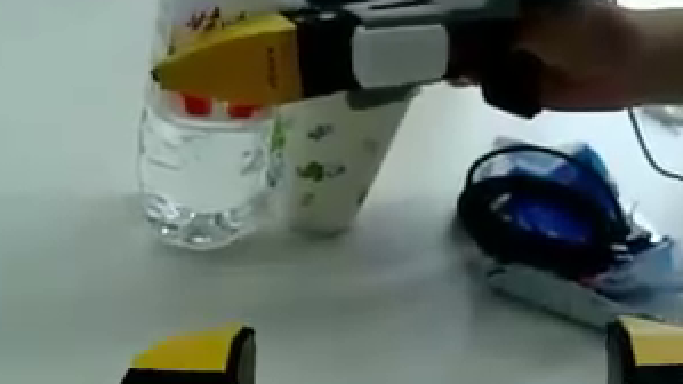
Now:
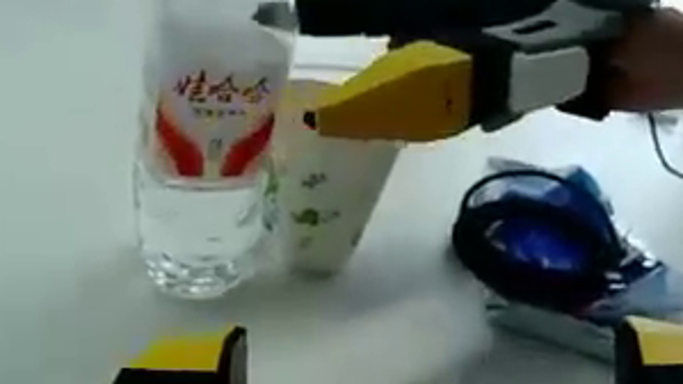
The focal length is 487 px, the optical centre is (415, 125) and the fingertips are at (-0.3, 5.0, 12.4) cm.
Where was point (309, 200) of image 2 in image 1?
[314, 152]
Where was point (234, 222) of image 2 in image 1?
[238, 170]
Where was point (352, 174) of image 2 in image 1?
[359, 129]
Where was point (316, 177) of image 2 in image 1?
[322, 128]
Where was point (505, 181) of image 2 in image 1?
[511, 157]
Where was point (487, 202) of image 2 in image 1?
[493, 176]
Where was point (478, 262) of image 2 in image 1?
[483, 233]
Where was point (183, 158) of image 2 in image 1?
[192, 98]
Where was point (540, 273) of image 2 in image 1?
[544, 242]
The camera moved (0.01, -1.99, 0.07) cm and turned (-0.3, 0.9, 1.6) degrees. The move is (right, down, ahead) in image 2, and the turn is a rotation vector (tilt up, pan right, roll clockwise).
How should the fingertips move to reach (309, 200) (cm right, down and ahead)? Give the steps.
Match in image 1: (314, 152)
Lens distortion: small
With the camera's turn undone = (314, 152) rotated by (0.3, -0.9, -1.6) degrees = (307, 152)
Shift in y = 152 − 200 = -48 px
Pixels from centre = 152 − 125 = 27 px
Depth = (focal length × move down − pixels from centre × move ahead) ÷ shift = (487 × (-1.99) − 27 × 0.07) ÷ (-48) = (-969.13 − 1.89) ÷ (-48) = -971.02 ÷ (-48) = 20.2 cm
Right of the camera = (x − centre x) × depth ÷ focal length = (309 − 415) × 20.2 ÷ 487 = -4.4 cm
Down from the camera = (y − centre y) × depth ÷ focal length = (200 − 125) × 20.2 ÷ 487 = 3.1 cm
Offset = (right, down, depth) − fingertips = (-4.4, 3.1, 20.2) − (-0.3, 5.0, 12.4) = (-4.1, -1.9, 7.8) cm
Between the fingers? no
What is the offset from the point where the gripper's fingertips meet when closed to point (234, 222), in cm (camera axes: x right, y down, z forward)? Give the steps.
Match in image 1: (238, 170)
Lens distortion: too large to triangulate
Depth by eye ≈ 18.2 cm
Right of the camera ≈ -7.2 cm
Down from the camera ≈ 3.9 cm
Offset = (right, down, depth) − fingertips = (-7.2, 3.9, 18.2) − (-0.3, 5.0, 12.4) = (-6.9, -1.1, 5.8) cm
Between the fingers? no
